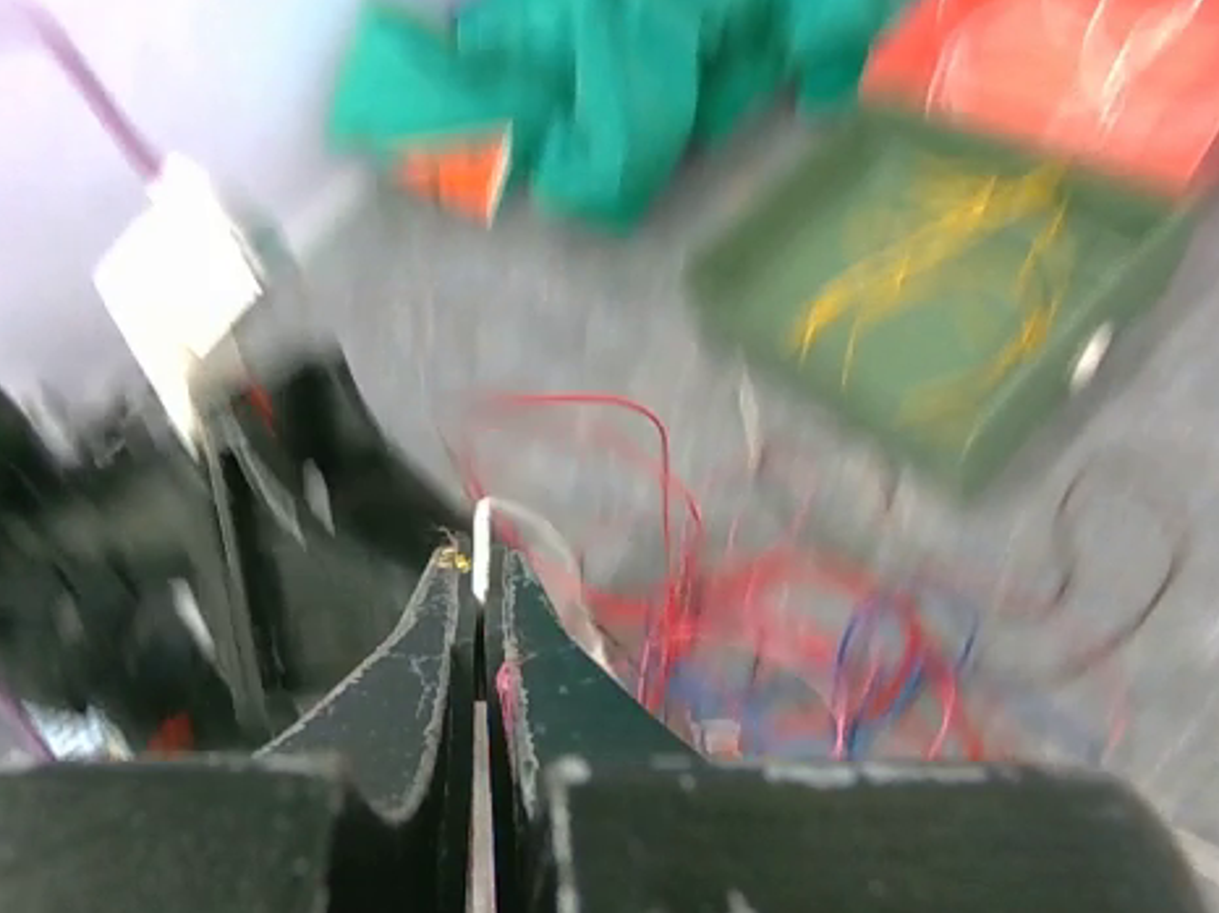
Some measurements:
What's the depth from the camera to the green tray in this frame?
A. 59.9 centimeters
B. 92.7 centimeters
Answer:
A
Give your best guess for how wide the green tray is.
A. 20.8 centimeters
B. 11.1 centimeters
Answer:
A
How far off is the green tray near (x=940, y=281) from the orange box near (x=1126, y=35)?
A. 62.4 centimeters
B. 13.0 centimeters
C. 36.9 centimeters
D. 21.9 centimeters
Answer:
D
